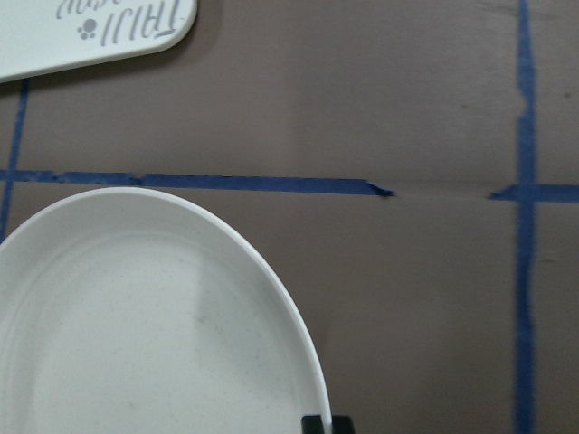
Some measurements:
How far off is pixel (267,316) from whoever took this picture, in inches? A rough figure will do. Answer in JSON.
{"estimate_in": 7}
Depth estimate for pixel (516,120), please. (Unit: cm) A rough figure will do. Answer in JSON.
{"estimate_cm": 24}
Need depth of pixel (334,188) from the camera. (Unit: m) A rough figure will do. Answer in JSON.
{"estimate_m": 0.27}
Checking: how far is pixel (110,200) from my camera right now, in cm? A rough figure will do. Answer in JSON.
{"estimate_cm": 19}
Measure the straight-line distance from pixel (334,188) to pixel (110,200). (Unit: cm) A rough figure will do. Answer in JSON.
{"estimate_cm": 13}
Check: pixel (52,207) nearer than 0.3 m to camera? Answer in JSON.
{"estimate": true}
